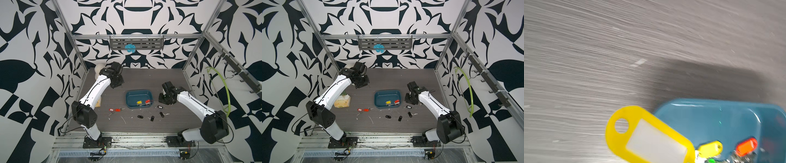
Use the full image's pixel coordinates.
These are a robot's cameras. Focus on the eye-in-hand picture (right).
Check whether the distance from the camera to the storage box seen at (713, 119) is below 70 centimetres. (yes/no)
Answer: Yes.
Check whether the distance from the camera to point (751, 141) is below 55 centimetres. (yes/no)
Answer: Yes.
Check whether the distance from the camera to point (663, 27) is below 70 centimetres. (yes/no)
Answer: Yes.
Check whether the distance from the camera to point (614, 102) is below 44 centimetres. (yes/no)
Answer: Yes.
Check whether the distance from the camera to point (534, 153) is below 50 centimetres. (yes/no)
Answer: Yes.
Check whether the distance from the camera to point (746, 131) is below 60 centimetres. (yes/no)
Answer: Yes.
